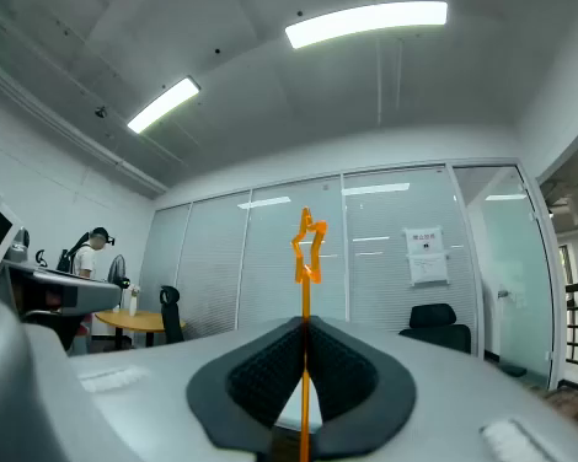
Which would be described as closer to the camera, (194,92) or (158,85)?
(194,92)

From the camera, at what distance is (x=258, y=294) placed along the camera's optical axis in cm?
187.7

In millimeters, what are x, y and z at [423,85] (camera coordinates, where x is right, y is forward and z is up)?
(1811, 1748, 2011)

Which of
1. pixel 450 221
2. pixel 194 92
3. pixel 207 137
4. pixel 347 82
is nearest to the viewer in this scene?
pixel 450 221

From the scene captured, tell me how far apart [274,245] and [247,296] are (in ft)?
2.05

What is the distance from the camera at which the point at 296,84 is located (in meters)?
2.12

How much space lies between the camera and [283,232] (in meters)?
1.98

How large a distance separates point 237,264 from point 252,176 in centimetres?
117.3

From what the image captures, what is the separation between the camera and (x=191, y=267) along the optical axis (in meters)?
2.39

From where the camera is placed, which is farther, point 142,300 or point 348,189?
point 142,300

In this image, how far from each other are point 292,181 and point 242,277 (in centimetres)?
123.0

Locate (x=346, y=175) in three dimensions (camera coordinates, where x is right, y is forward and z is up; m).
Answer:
(0.619, 1.908, 0.612)

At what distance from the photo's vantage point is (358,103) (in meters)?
2.14

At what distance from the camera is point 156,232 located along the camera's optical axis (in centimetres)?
301.2

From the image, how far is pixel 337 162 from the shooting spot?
6.515 feet

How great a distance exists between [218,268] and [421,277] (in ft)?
7.07

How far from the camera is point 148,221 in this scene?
3.18 metres
